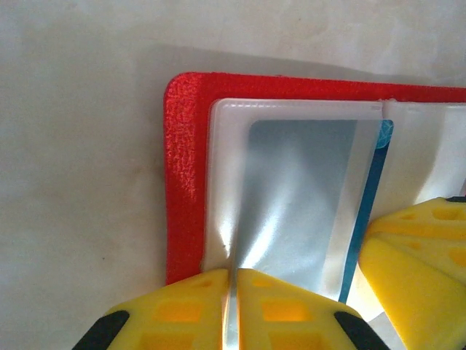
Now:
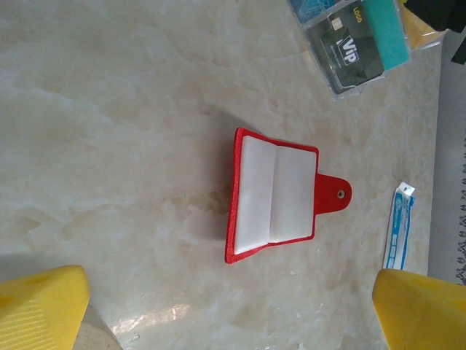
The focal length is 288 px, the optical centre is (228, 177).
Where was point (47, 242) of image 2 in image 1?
out of view
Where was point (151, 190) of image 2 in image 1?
[90, 148]
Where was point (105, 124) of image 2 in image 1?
out of view
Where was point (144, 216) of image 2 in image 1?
[75, 222]
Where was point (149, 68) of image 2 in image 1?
out of view
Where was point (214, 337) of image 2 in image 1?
out of view
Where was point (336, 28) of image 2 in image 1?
out of view
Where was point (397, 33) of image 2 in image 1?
out of view
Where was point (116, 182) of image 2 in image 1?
out of view
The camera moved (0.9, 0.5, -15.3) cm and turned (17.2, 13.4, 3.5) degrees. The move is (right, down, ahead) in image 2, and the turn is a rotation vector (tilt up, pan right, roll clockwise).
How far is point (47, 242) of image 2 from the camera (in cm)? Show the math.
Match in image 1: out of view, so can't triangulate
Depth ≈ 16.8 cm
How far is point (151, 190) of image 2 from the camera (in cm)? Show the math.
Match in image 1: (90, 148)
Lens distortion: small
Without the rotation = (90, 148) rotated by (-17.2, -13.4, -3.5) degrees = (-9, 251)
Disparity in x = -9 - 151 = -160 px
Pixels from centre = -9 - 228 = -237 px
Depth = (focal length × move right - pixels from centre × move ahead) / disparity = (288 × 0.9 - (-237) × (-15.3)) / (-160) = (259.2 - 3626.1) / (-160) = -3366.9 / (-160) = 21.0 cm
